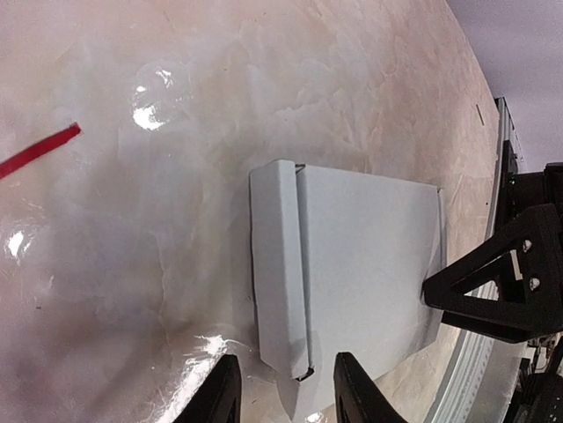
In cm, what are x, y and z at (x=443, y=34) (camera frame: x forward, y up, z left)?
(29.4, 21.1, -19.2)

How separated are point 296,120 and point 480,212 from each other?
282mm

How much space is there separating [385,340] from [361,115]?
127mm

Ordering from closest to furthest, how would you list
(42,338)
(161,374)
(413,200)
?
(42,338)
(161,374)
(413,200)

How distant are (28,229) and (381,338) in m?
0.153

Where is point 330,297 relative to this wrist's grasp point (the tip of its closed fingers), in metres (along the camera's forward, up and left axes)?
(0.019, 0.019, -0.017)

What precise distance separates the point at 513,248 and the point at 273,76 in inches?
6.17

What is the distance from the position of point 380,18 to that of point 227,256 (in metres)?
0.214

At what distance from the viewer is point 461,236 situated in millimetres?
267

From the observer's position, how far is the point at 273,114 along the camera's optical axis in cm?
13.8

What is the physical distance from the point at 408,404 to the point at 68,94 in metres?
0.293

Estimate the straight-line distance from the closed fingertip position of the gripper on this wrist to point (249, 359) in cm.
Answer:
3.6

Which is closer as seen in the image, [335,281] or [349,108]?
[335,281]

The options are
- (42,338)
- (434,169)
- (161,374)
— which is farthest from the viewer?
(434,169)

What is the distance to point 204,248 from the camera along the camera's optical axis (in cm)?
11.6

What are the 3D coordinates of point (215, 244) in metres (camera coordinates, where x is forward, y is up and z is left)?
(0.119, -0.012, 0.026)

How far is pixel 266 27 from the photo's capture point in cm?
13.8

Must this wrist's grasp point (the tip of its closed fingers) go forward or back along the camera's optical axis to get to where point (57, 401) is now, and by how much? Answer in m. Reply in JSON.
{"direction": "back", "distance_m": 0.019}

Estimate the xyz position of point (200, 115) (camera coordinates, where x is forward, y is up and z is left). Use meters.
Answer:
(0.117, 0.038, 0.033)

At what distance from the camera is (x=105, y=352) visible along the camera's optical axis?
9.0cm

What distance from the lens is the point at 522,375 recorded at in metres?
0.576

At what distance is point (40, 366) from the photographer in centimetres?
7.4

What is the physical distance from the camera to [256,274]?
118 mm

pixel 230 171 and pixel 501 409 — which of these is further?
pixel 501 409

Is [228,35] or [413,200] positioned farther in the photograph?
[413,200]

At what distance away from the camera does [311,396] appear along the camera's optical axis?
4.38 inches

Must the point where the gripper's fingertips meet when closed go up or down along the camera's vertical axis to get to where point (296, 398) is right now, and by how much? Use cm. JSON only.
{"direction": "down", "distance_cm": 2.3}
